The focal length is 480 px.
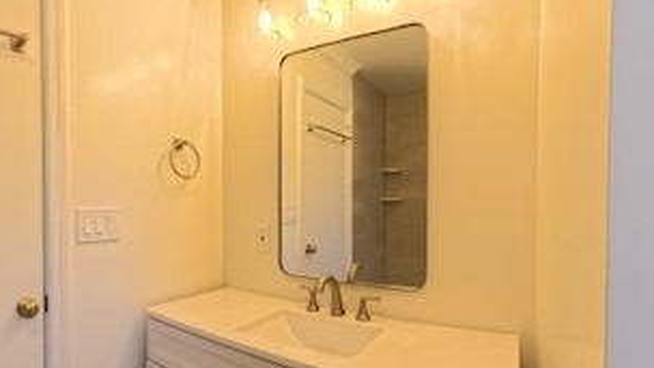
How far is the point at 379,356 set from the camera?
1.36m

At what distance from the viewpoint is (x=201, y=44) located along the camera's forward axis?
218 centimetres

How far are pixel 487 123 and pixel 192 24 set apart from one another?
4.35ft

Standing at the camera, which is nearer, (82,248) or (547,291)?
(547,291)

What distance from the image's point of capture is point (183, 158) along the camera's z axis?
81.5 inches

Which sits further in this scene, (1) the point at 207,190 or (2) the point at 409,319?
(1) the point at 207,190

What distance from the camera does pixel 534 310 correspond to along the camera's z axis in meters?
1.51

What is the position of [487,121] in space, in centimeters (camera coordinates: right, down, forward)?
(49, -19, 162)

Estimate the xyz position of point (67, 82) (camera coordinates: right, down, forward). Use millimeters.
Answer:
(-898, -342, 1573)

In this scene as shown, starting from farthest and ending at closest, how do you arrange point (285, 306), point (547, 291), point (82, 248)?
point (285, 306)
point (82, 248)
point (547, 291)

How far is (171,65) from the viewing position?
202 centimetres

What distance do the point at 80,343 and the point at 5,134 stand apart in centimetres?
75

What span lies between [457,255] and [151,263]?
1.17 m

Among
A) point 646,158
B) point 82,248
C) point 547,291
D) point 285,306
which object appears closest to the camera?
point 646,158

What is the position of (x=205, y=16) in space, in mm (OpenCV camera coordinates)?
(-581, -763, 2208)

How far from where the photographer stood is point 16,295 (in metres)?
1.44

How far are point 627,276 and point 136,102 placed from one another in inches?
71.7

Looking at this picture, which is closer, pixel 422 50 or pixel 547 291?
pixel 547 291

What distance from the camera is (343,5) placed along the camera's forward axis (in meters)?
1.90

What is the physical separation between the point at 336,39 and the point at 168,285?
3.98 ft

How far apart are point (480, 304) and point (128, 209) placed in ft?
4.29

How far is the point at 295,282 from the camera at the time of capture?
2.01 m

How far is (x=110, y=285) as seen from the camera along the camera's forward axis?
5.59ft
